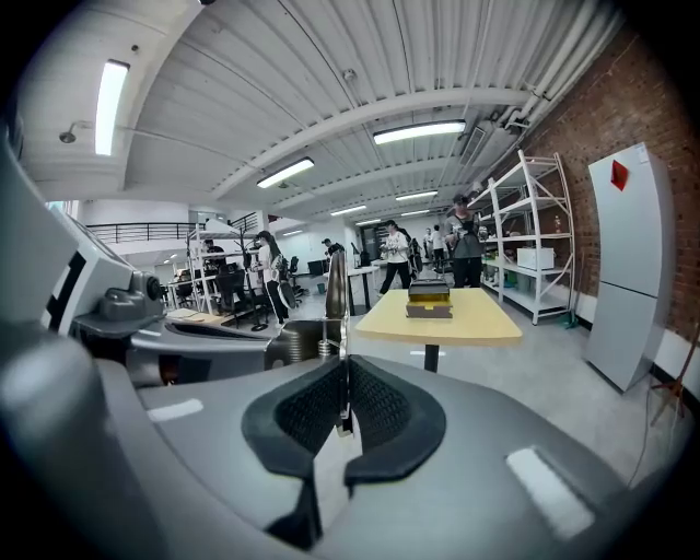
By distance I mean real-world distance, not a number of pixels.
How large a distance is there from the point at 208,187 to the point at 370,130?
9.181m

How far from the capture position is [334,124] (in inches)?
182.07

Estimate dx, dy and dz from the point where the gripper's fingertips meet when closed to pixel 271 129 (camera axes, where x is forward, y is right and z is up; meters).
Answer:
(4.573, -2.875, 5.498)

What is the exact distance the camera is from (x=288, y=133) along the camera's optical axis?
5.143 m

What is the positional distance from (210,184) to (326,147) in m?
6.766

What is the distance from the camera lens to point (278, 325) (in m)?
7.365

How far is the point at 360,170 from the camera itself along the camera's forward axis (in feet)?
29.987

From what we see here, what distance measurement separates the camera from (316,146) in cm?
630.1

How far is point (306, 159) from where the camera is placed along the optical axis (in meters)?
5.851

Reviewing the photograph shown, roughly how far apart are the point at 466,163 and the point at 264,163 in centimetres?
1039.3

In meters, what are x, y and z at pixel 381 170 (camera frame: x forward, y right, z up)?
(9.206, 2.023, 6.507)

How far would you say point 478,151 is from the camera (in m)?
5.737

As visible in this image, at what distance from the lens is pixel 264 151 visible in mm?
5854

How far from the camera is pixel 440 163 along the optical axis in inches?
316.71

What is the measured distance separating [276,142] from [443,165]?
910.5cm

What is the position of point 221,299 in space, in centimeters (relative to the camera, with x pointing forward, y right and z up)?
(654.5, -590.6, -114.6)

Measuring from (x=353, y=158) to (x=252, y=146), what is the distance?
5.031 meters

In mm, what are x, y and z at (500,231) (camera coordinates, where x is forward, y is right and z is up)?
(5614, 6641, 1894)

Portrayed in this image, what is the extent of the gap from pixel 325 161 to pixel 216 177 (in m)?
5.939
